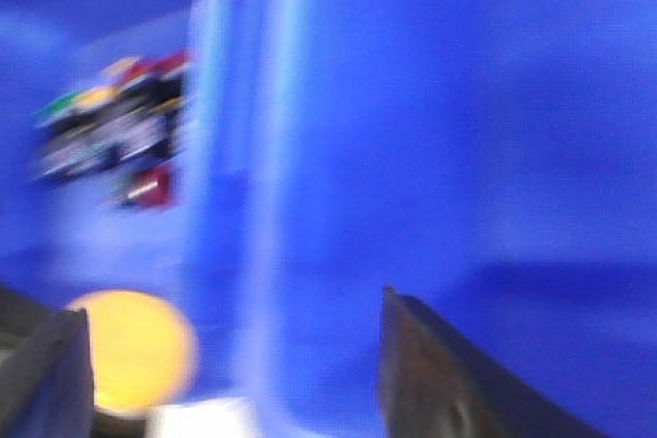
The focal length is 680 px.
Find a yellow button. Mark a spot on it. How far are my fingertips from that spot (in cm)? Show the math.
Where the fingertips would meet: at (234, 352), depth ≈ 11.7 cm
Yellow button: at (144, 344), depth ≈ 19.1 cm
Ahead = object depth − fingertip depth = 19.1 − 11.7 = 7.4 cm
Right of the fingertips ≈ -2.5 cm
Down from the fingertips ≈ 1.8 cm
Straight-line distance = √(ahead² + right² + down²) = √(7.4² + (-2.5)² + 1.8²) = 8.0 cm
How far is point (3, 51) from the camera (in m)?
0.672
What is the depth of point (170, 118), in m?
0.525
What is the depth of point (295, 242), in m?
0.240
